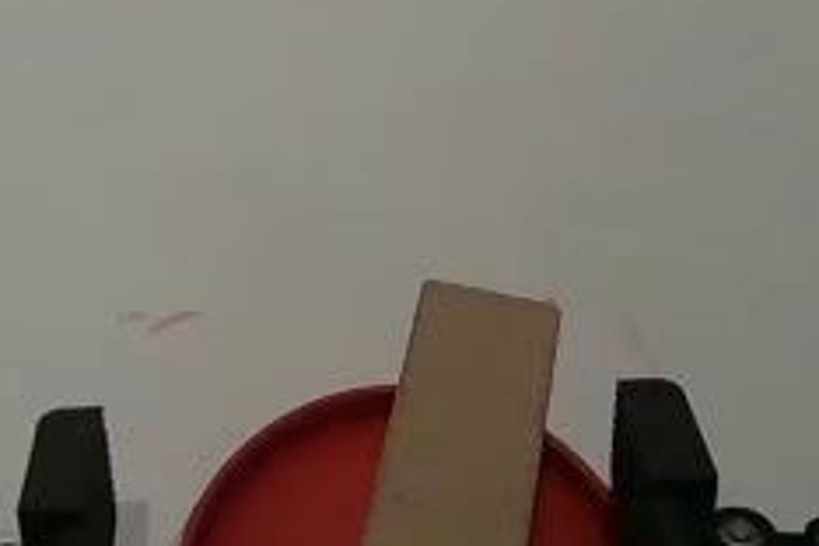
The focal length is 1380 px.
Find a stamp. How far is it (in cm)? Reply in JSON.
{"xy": [453, 512], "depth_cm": 15.4}
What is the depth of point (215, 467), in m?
0.205
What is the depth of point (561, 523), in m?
0.187
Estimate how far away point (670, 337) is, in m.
0.225
